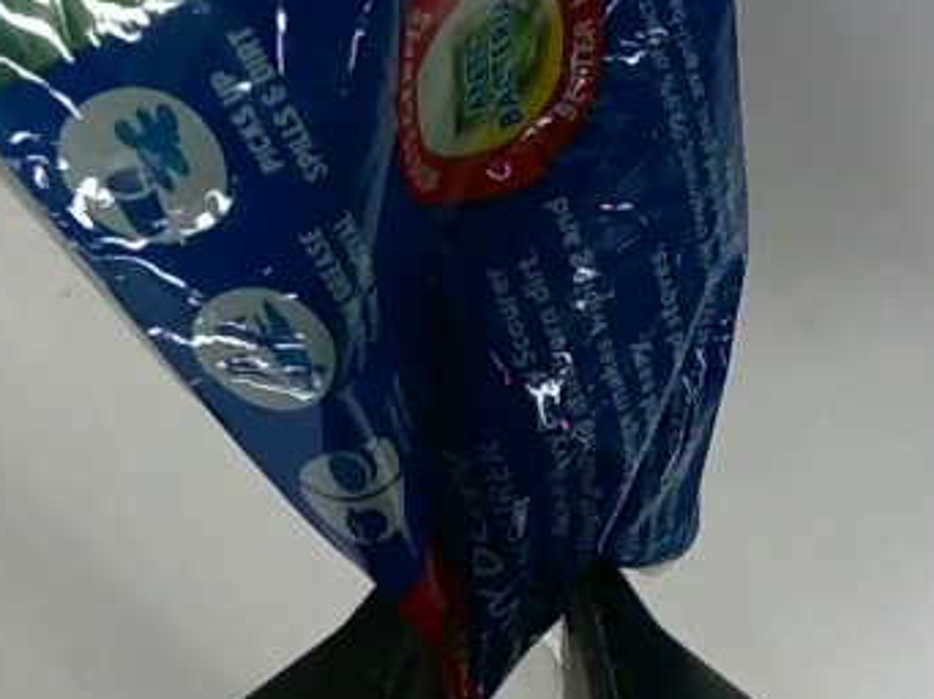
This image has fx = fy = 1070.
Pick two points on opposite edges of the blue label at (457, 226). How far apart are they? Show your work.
Real size ≈ 5.8 cm
Opposite edges: (222, 419), (730, 5)
Size in the image = √((730 - 222)² + (419 - 5)²) = 655 px
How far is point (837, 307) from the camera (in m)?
0.173
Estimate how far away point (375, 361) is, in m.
0.085
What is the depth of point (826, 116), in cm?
15.6
